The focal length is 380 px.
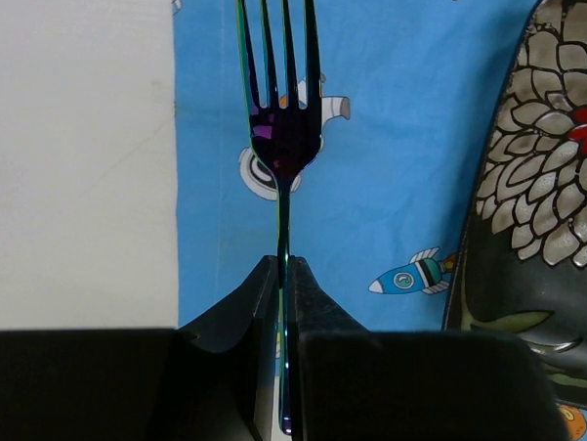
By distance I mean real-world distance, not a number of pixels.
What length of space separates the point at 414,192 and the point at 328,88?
0.072 meters

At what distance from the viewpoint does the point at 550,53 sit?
15.6 centimetres

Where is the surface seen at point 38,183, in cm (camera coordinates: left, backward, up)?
(18.5, -27.7, 2.7)

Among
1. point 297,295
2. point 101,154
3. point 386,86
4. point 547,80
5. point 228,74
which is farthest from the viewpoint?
point 101,154

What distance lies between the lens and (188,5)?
20.7 cm

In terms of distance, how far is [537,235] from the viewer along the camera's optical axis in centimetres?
19.0

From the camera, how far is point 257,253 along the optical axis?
24.7 centimetres

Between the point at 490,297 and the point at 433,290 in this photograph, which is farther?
the point at 433,290

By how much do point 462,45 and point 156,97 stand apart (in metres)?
0.170

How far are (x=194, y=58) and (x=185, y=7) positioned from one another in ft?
0.086

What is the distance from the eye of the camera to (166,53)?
220 mm

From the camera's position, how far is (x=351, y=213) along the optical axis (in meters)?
0.220

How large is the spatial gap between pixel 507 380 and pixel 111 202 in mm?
276

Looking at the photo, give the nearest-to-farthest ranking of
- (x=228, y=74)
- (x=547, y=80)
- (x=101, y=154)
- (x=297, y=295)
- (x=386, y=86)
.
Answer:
(x=297, y=295)
(x=547, y=80)
(x=386, y=86)
(x=228, y=74)
(x=101, y=154)

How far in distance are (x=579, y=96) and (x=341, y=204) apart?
4.77 inches

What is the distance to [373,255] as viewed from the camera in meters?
0.226

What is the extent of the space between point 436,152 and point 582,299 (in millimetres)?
108

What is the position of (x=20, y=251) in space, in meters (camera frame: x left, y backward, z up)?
(0.218, -0.304, -0.025)

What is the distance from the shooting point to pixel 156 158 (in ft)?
0.800

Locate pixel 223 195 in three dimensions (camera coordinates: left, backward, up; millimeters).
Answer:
(44, -239, 16)

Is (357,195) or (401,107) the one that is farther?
(357,195)

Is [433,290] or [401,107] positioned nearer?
[401,107]

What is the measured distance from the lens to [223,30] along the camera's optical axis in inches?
8.13
